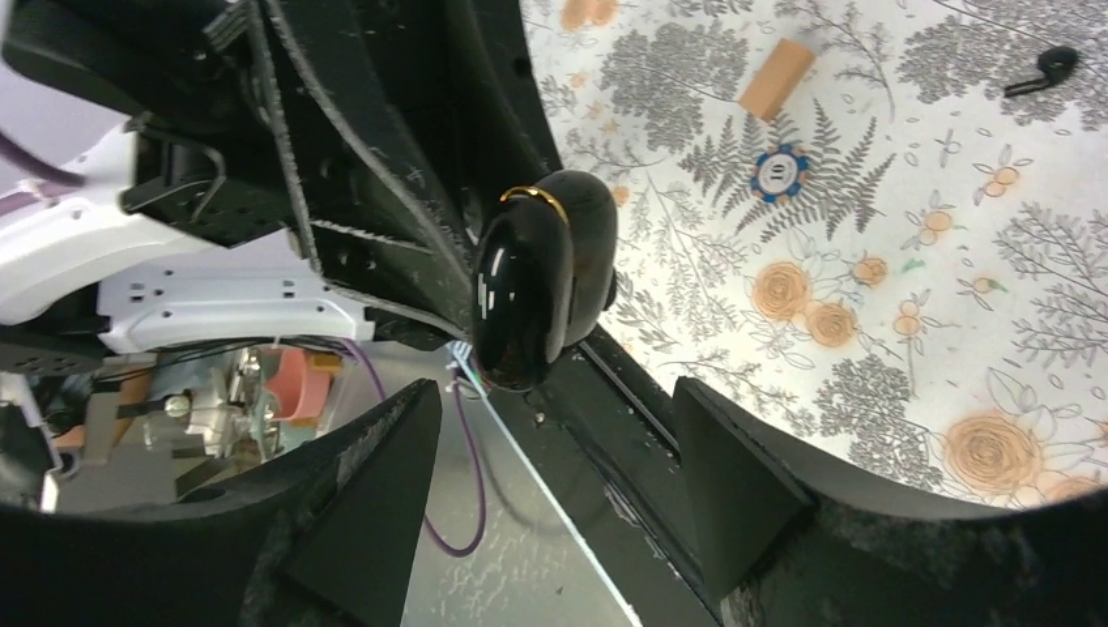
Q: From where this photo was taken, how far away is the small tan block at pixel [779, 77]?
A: About 38.2 centimeters from the camera.
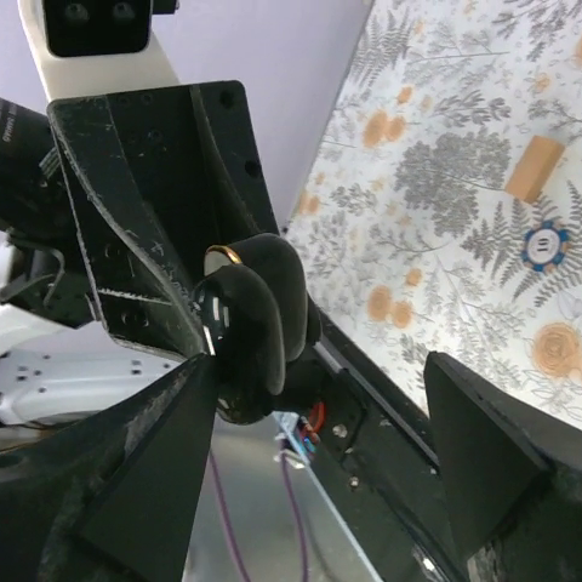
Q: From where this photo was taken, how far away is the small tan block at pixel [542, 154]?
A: About 41.1 centimeters from the camera.
